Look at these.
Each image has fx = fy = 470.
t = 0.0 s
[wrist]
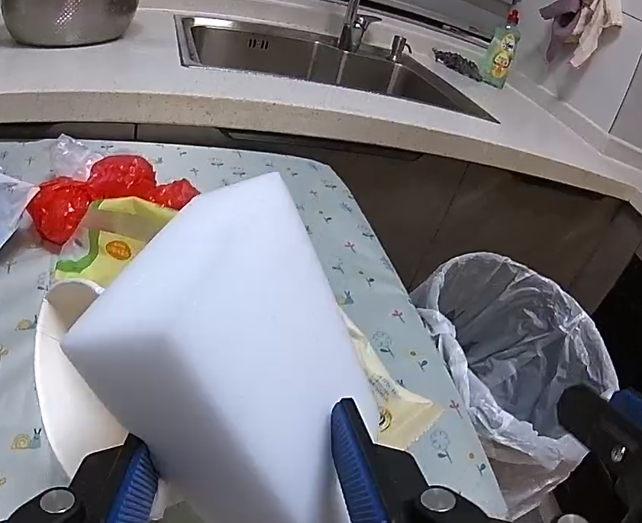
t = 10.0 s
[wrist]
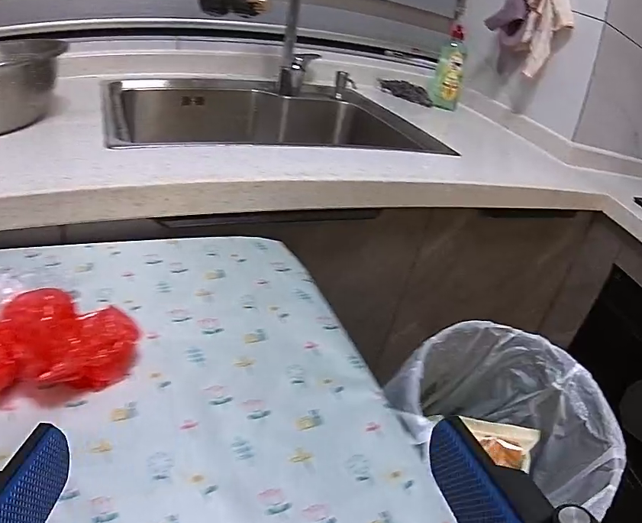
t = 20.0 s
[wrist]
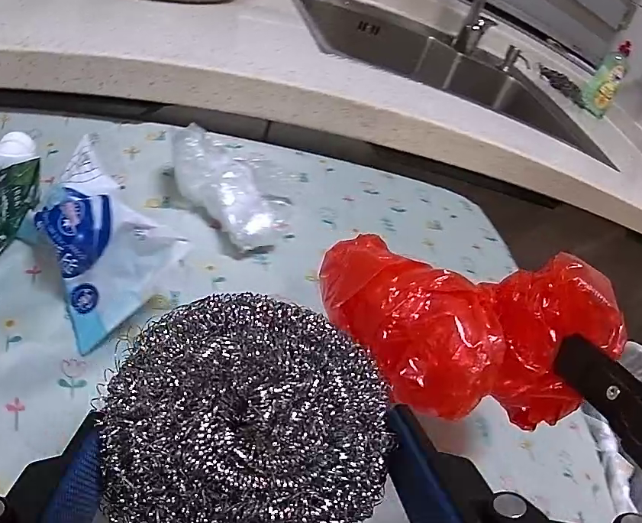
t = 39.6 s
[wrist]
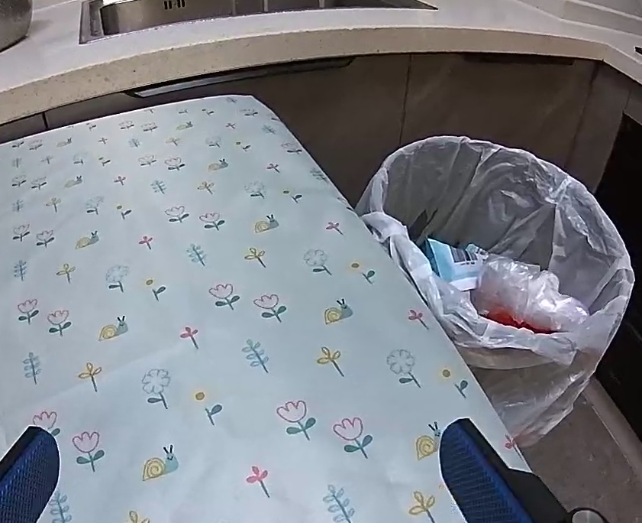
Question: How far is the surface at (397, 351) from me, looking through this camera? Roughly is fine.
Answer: Approximately 265mm.

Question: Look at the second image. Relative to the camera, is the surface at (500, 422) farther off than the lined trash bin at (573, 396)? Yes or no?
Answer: Yes.

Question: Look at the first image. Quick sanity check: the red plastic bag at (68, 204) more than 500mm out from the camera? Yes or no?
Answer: No.

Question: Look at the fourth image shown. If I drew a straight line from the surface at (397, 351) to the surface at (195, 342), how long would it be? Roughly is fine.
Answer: Approximately 117mm.

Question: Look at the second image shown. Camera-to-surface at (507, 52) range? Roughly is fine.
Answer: Approximately 1020mm.

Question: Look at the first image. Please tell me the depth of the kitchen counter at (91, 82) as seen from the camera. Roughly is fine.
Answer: Approximately 495mm.

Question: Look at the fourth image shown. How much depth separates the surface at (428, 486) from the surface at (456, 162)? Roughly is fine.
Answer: Approximately 257mm.

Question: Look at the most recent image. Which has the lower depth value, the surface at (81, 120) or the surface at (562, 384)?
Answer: The surface at (562, 384).

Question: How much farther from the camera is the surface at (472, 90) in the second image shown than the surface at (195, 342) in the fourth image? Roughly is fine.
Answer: 951mm.

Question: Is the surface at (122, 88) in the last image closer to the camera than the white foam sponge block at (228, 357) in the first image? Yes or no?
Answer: No.

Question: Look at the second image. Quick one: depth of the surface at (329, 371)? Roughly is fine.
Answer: Approximately 384mm.

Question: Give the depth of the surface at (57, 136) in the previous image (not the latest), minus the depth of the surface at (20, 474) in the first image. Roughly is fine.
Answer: 153mm.

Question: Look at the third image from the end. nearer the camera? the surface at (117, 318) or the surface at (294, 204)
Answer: The surface at (117, 318).

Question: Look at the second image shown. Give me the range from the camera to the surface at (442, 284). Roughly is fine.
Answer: Approximately 803mm.

